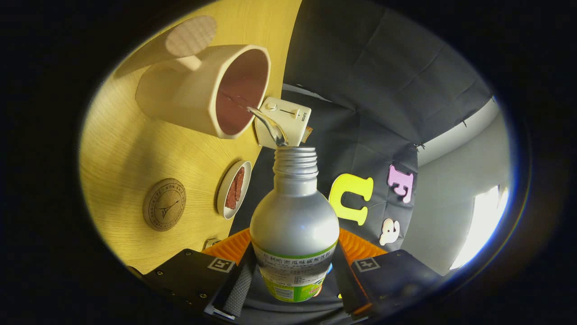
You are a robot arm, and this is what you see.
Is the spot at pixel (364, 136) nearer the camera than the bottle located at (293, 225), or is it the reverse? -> the bottle located at (293, 225)
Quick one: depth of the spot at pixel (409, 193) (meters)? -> 0.919 meters
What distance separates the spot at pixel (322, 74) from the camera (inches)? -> 28.4 inches
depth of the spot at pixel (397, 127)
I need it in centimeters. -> 93.9 centimeters
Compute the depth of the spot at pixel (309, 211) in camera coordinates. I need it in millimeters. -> 87 millimeters
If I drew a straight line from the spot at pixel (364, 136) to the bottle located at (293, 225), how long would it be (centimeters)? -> 100.4 centimeters
